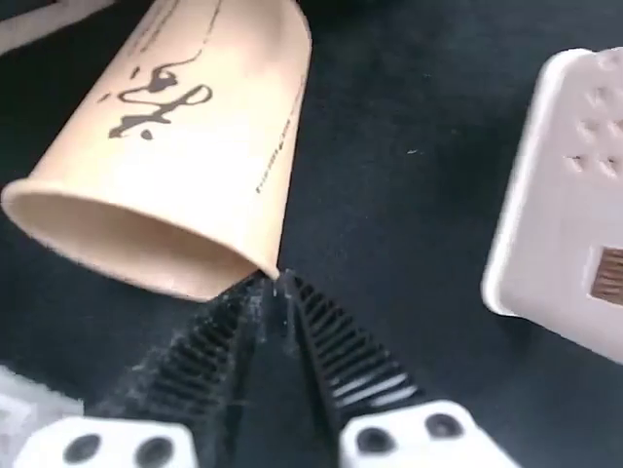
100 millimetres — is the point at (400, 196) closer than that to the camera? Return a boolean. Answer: false
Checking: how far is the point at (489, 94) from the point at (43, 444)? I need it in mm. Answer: 240 millimetres
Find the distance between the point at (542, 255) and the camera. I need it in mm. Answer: 222 millimetres
